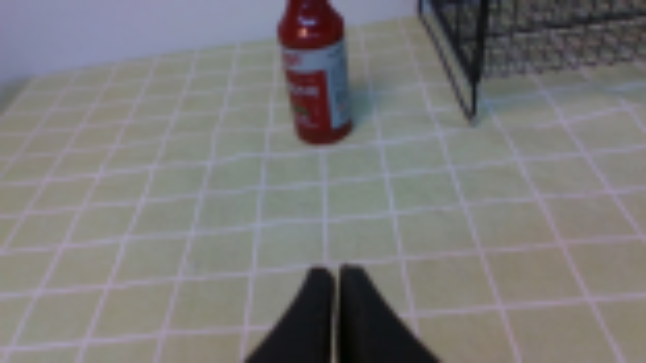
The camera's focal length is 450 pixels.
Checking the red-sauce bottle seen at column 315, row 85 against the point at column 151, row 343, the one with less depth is the point at column 151, row 343.
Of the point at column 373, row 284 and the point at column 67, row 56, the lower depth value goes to the point at column 373, row 284.
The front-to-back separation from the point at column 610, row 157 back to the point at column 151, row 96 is 15.5 cm.
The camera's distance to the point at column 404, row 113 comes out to 40.4 cm.
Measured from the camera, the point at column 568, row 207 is 30.2 cm away.
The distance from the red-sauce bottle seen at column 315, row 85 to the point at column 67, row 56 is 37.6 cm.
